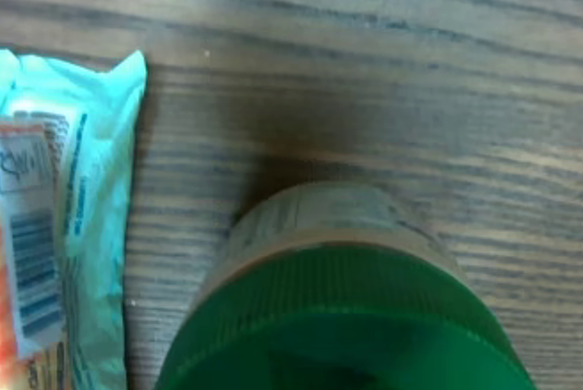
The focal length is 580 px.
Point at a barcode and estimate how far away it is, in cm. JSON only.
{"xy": [31, 225], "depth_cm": 11.6}
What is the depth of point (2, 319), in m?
0.112
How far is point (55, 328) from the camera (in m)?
0.125
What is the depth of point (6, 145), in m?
0.109
